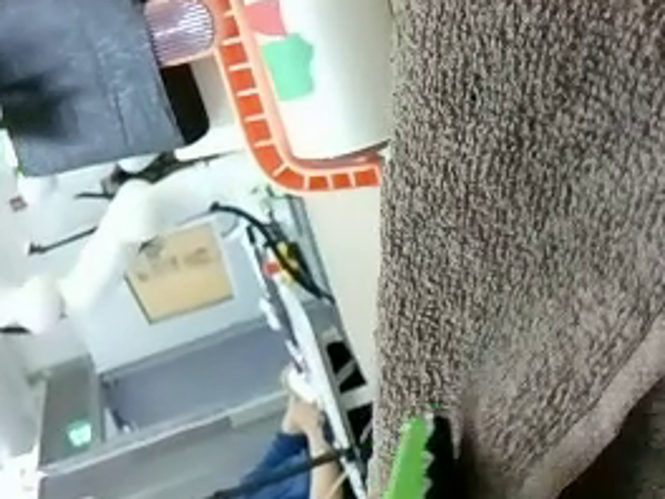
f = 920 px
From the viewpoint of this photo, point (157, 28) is 0.302 m away.
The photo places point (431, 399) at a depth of 0.145 m.
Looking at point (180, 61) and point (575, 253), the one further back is point (180, 61).
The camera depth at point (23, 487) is 4.814 m.
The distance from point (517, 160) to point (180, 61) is 0.211 m.
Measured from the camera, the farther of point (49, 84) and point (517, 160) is point (49, 84).
